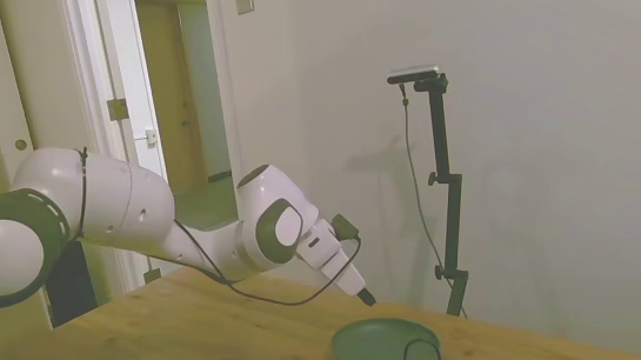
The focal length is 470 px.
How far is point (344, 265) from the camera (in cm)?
75.4
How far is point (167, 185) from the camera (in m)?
0.592
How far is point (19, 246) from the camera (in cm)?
41.7
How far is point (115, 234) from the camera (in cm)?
54.5
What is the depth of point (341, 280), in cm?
75.8
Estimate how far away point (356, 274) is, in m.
0.759
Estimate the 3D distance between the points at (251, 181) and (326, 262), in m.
0.181
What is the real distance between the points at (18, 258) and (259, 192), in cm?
39.0
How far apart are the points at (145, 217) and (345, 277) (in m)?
0.356
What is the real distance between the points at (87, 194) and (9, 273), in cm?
12.8
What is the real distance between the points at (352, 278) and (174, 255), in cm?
28.8
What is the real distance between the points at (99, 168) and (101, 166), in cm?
0.5
